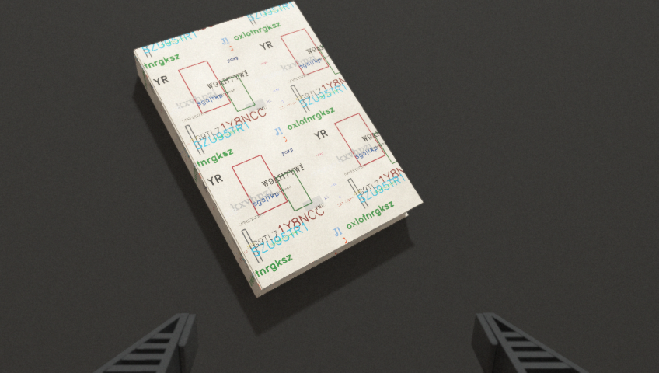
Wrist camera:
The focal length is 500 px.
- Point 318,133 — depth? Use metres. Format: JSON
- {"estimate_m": 0.340}
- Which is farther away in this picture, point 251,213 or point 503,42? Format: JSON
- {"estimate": "point 503,42"}
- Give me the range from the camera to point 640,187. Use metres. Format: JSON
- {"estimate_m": 0.423}
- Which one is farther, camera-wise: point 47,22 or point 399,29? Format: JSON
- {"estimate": "point 399,29"}
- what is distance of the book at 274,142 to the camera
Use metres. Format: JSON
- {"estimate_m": 0.329}
